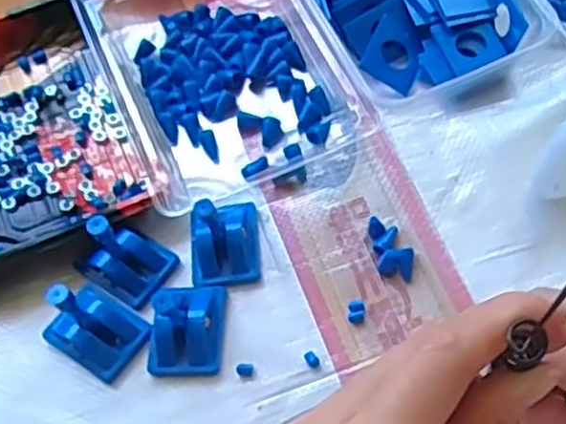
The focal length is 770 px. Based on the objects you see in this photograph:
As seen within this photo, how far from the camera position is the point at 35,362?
39.0cm

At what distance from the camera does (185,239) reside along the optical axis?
41.0cm

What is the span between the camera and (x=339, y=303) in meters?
0.38

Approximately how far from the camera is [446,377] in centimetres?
19.8

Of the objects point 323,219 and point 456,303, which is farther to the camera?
point 323,219

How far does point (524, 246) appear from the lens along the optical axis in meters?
0.37

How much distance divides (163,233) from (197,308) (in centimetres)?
5.4

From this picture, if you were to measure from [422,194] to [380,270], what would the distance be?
50 millimetres

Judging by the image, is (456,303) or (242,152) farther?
(242,152)

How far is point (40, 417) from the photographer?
376 mm

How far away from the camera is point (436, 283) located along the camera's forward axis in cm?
37.2

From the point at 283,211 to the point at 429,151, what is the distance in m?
0.09

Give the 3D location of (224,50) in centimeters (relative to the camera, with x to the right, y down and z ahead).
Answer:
(-3.3, -9.4, 46.1)

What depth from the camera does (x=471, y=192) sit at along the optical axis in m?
0.40

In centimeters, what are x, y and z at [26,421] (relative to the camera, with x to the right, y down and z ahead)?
(-11.9, 9.9, 37.7)

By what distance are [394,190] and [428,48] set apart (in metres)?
0.09

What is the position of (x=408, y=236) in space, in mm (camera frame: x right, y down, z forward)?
(65, 12, 388)

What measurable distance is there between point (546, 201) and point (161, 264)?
0.20 metres

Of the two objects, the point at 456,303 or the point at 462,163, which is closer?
the point at 456,303

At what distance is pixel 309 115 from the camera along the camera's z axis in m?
0.43

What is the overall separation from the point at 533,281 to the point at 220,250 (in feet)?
0.51
